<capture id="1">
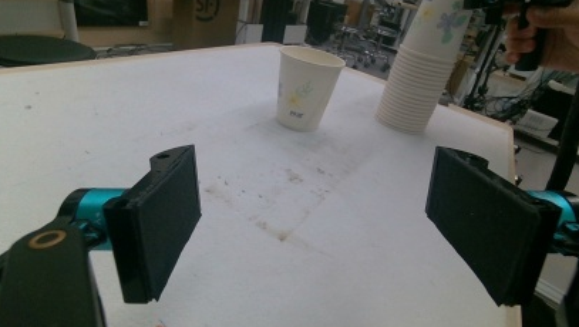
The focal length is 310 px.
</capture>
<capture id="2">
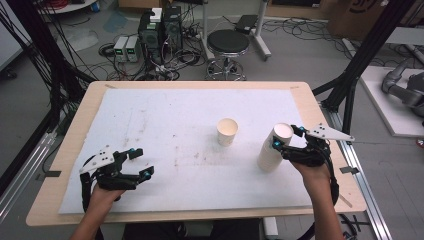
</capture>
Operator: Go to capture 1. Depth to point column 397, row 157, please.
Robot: I'd estimate 35.3 cm.
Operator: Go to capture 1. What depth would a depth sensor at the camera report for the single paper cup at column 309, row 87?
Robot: It's about 32.4 cm away.
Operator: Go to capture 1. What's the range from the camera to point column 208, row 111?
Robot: It's about 35.6 cm away.
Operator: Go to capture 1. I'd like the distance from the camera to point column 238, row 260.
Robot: Around 18.9 cm.
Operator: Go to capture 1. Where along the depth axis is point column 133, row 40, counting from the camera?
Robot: Its depth is about 260.5 cm.
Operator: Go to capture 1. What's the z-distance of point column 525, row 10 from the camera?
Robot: Roughly 33.7 cm.
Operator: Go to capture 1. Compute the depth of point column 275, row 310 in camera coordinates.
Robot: 16.7 cm or so.
